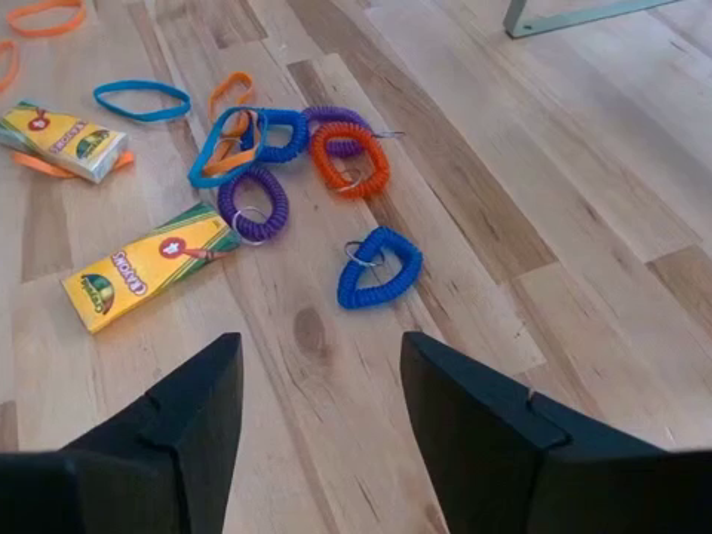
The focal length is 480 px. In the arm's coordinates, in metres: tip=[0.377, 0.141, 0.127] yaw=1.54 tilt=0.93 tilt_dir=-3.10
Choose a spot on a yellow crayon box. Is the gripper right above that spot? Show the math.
Yellow crayon box: pixel (195, 238)
Spot straight below the gripper: (338, 463)
Gap right in the picture ~ -0.076 m
Gap up in the picture ~ 0.122 m
Picture right, in the arm's axes = (cos(yaw), sin(yaw)) = (cos(1.54), sin(1.54)) = (0.031, 1.000)
Picture up, in the arm's axes = (-sin(yaw), cos(yaw)) = (-1.000, 0.031)
Move = gap right * picture right + gap up * picture up = -0.076 * (0.031, 1.000) + 0.122 * (-1.000, 0.031) = (-0.124, -0.072) m
Goal = tip + move = (0.377, 0.141) + (-0.124, -0.072) = (0.253, 0.069) m
Distance to move = sqrt((-0.124)**2 + (-0.072)**2) = 0.143 m
Lined up (within 0.02 m)? 0.143 >= 0.02, so no
